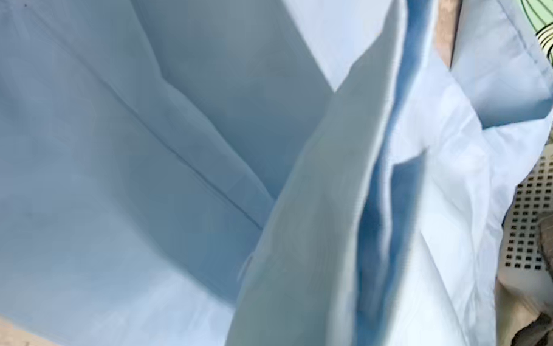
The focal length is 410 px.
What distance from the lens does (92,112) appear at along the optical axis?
0.177 meters

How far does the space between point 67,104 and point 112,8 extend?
0.042m

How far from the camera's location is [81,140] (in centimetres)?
17.5

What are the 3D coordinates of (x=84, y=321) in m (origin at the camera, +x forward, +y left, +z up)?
(0.184, 0.077, -0.057)

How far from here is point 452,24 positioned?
1.390 feet

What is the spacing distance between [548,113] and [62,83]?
463 mm

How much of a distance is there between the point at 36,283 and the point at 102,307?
0.028 metres

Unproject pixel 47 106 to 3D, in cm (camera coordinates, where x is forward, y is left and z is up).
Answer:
(16.7, 8.4, 2.4)

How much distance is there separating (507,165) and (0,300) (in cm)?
46.0

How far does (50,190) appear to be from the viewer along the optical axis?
17.0 centimetres

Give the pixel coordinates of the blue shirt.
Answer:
(329, 258)

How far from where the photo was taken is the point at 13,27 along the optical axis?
0.525ft

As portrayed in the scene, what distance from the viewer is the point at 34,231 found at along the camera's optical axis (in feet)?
0.555

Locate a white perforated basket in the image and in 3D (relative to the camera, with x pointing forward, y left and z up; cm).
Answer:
[542, 202], at (51.8, -36.9, -3.9)

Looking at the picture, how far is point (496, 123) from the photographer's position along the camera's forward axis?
1.428 ft

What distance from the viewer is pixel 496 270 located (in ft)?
1.627
